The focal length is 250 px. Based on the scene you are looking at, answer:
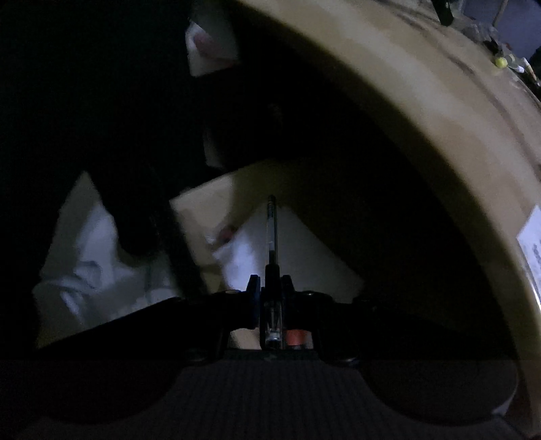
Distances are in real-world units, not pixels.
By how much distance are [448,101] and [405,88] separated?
2.6 centimetres

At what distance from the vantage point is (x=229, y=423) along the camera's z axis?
0.034 metres

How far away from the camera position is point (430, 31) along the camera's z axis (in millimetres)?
148

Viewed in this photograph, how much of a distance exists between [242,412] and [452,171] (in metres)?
0.103

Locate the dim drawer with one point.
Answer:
(304, 250)

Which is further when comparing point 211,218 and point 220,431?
point 211,218

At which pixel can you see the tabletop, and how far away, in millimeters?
[422, 112], 84 millimeters

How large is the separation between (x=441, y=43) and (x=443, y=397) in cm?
23.7

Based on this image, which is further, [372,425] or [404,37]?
[404,37]

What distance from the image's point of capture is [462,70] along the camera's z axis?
0.115m

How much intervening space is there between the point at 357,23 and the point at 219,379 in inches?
7.74

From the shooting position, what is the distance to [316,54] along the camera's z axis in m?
0.115

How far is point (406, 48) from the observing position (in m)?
0.113

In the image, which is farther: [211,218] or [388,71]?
[211,218]

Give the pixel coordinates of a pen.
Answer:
(272, 234)

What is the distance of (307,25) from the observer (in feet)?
0.376

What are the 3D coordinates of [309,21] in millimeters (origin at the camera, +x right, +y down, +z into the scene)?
(24, -121, 118)

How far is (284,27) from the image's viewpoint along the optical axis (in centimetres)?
12.3

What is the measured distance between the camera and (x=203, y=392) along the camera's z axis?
42 millimetres

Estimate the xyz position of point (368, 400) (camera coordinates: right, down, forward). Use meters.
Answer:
(0.020, 0.036, 0.039)
